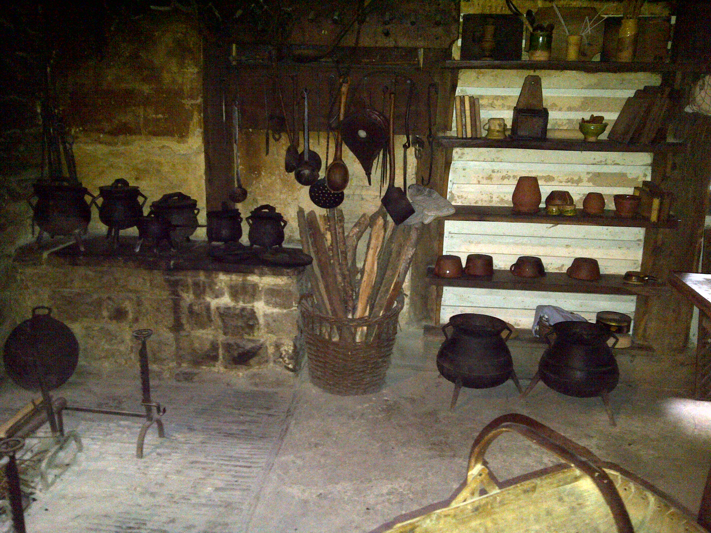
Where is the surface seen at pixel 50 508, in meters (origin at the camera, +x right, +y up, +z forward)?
(-1.39, -1.11, 2.62)

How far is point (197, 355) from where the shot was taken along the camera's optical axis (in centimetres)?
391

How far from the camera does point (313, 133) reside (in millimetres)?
4078

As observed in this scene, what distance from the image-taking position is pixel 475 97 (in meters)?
3.93

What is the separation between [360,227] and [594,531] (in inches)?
98.8

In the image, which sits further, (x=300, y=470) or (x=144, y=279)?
(x=144, y=279)

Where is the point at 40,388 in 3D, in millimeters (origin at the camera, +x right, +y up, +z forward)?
(-1989, -771, 3621)

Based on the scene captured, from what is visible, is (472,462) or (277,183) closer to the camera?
(472,462)

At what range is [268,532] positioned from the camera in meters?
2.53

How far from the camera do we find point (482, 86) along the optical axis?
3947 millimetres

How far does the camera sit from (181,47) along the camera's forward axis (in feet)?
13.1

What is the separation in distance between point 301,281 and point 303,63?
4.84 feet

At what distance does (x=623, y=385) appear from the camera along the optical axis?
401 cm

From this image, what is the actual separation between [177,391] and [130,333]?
53cm

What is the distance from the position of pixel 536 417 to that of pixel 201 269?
7.55 feet

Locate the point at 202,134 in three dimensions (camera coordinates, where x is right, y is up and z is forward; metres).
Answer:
(-1.10, 0.94, 4.10)

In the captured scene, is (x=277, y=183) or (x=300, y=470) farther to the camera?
(x=277, y=183)

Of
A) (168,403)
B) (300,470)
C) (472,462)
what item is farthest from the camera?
(168,403)

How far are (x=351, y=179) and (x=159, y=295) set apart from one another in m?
1.55

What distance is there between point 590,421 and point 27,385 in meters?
3.49

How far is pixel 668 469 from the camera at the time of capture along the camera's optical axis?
9.99ft

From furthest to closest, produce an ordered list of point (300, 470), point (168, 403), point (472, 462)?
point (168, 403) > point (300, 470) > point (472, 462)

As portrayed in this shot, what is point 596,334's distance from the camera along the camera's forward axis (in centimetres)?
357
